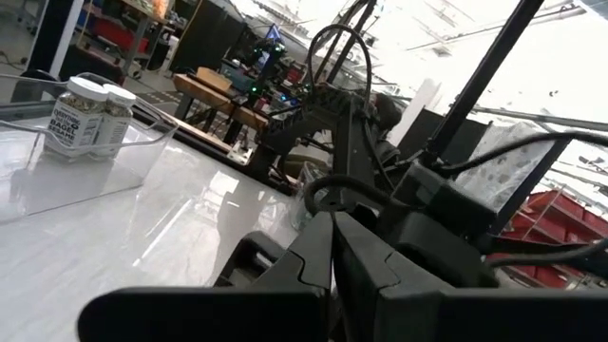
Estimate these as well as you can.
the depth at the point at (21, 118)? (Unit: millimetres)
468 millimetres.

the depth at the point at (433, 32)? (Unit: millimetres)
4319 millimetres.

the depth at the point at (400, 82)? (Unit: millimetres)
4656 millimetres.

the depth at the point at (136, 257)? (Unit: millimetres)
340 millimetres.

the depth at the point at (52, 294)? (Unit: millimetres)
255 millimetres.

